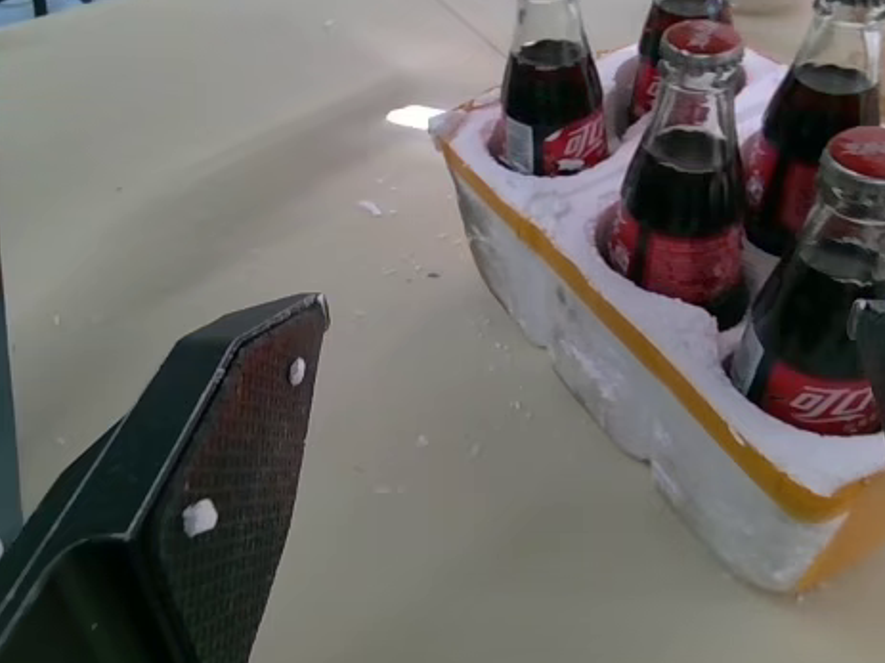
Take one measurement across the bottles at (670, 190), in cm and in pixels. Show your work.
True span ≈ 9.6 cm
Edge pixels: (668, 29), (672, 297)
Span in the image = √((672 - 668)² + (297 - 29)²) = 268 px
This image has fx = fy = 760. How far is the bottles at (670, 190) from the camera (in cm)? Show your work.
Distance from the camera = focal length × true span / span in the image = 760 × 9.6 / 268 = 27.2 cm
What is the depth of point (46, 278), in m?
0.473
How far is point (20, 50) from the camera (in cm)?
70.2
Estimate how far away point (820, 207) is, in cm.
21.6
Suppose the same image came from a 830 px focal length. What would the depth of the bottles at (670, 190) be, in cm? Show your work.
Distance from the camera = focal length × true span / span in the image = 830 × 9.6 / 268 = 29.7 cm
